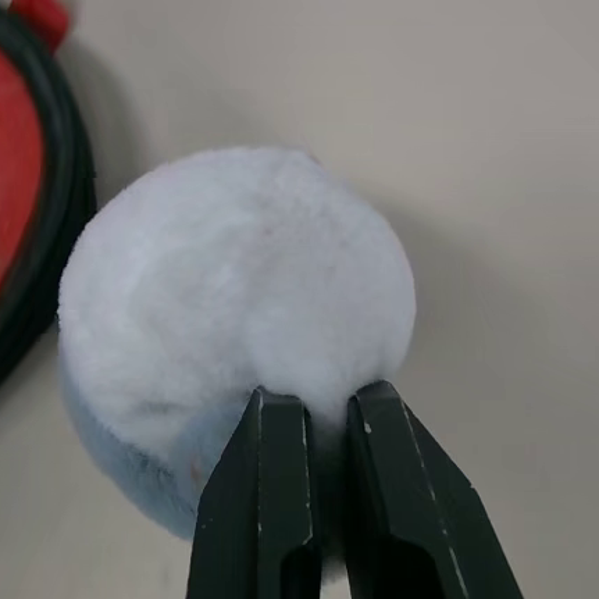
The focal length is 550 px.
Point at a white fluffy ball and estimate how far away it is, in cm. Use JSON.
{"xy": [230, 278], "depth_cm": 9.0}
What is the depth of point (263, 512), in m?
0.063
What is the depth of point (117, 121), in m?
0.198
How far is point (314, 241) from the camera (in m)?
0.092
